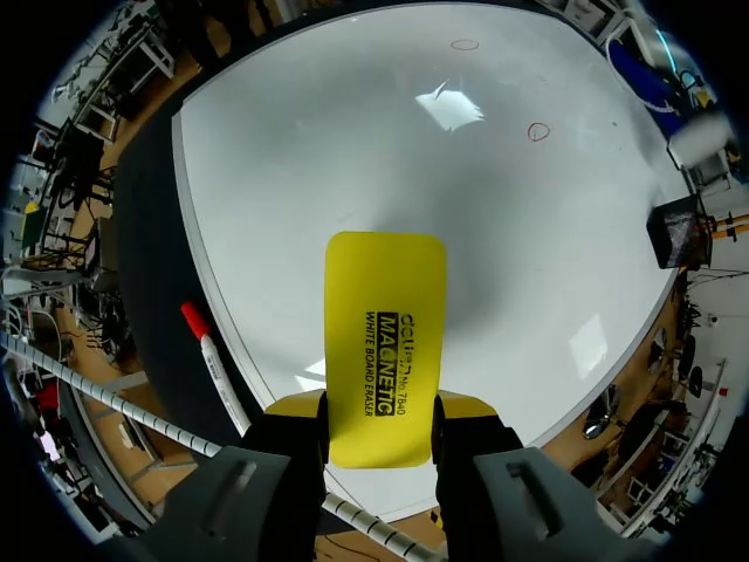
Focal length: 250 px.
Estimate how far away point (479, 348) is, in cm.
17.3
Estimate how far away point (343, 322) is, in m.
0.087
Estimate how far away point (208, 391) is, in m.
0.180
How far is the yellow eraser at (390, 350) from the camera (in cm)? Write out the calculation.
Physical size ≈ 4.3 cm
Edges: (325, 350), (440, 350)
Apparent size = 440 − 325 = 115 px
Distance = focal length × physical size ÷ apparent size = 250 × 4.3 ÷ 115 = 9.3 cm
